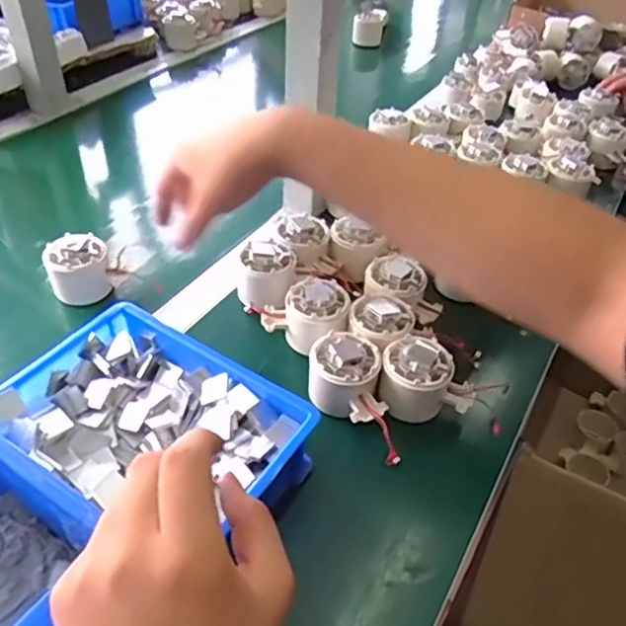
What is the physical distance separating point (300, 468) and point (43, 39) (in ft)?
2.175

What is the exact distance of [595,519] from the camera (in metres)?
0.509

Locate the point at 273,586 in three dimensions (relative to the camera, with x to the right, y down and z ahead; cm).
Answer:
(-1.8, 12.9, 28.2)

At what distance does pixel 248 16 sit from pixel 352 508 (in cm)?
105.6

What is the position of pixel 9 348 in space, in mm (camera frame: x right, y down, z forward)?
(-495, 57, 979)

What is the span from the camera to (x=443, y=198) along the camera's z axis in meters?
0.410

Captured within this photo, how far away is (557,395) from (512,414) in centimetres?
40.5

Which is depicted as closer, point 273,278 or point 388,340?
point 388,340

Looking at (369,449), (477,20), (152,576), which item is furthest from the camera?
(477,20)

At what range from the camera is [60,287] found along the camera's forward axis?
1.828 feet

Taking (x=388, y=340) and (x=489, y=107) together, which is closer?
(x=388, y=340)

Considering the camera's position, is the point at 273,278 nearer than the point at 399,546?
No

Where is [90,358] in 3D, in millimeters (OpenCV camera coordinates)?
(-168, 35, 454)

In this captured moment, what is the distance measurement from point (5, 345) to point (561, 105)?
929 mm

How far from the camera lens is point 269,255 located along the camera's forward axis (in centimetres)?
56.1

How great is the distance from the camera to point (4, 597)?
1.116 ft

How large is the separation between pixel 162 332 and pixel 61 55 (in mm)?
615

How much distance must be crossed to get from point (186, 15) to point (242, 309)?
677mm

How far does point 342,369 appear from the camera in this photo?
472 millimetres

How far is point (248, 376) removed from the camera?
1.440 feet

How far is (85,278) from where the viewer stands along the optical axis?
561mm

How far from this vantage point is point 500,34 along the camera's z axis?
1052 millimetres

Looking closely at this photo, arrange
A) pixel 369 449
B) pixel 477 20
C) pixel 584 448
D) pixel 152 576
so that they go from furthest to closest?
pixel 477 20
pixel 584 448
pixel 369 449
pixel 152 576
